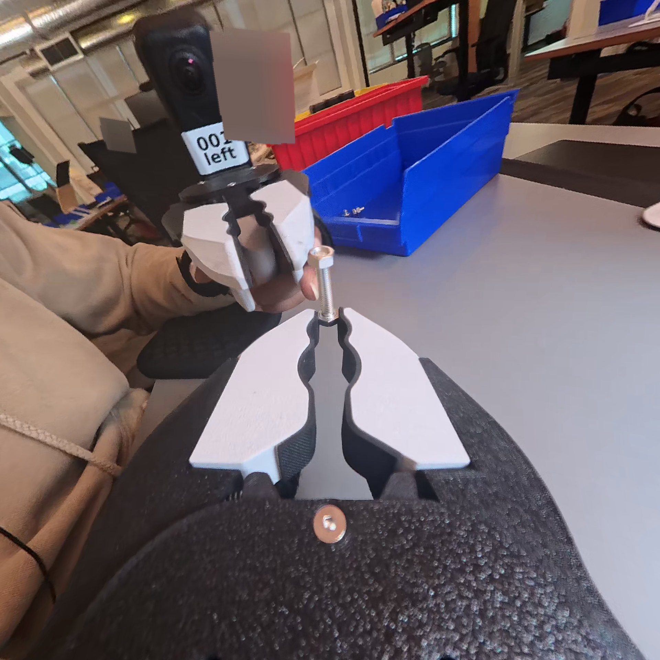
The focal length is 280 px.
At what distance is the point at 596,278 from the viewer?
23.6cm

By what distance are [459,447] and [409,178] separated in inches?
11.27

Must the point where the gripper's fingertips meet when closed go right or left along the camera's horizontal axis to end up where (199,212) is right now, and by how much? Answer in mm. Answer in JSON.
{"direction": "left", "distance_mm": 77}

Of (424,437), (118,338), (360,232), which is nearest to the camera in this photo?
(424,437)

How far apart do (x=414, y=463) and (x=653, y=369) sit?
0.697 ft

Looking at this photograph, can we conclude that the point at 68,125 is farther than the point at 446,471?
Yes

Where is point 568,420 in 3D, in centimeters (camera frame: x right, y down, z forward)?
(14.4, 5.4, 16.7)

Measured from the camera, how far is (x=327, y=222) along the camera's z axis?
1.281 ft

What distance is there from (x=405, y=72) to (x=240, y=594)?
6.699 m

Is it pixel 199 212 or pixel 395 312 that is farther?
pixel 395 312

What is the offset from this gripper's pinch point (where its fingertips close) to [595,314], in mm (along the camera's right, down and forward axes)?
(203, -3, 67)

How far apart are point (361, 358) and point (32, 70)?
7615 millimetres

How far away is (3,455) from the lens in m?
0.178

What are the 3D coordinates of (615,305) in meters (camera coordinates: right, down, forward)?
(0.219, -0.019, 0.213)

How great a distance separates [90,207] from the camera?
3.127 metres

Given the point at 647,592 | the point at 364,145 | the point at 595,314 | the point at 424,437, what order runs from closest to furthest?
the point at 424,437 → the point at 647,592 → the point at 595,314 → the point at 364,145

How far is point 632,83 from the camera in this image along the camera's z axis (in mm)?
2812

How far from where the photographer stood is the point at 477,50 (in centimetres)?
270.5

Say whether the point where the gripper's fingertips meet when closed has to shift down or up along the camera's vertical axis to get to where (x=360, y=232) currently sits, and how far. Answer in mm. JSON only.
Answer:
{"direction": "up", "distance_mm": 117}

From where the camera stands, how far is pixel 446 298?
0.275 m

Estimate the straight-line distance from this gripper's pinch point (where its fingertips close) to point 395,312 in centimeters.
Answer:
15.5

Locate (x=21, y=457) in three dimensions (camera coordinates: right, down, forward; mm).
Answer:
(-205, 85, 184)

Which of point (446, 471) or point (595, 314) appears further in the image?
point (595, 314)

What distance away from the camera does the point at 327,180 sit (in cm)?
46.0

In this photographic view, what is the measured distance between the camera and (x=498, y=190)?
40.6 cm

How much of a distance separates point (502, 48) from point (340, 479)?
392.7 centimetres

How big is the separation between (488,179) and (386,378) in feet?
1.582
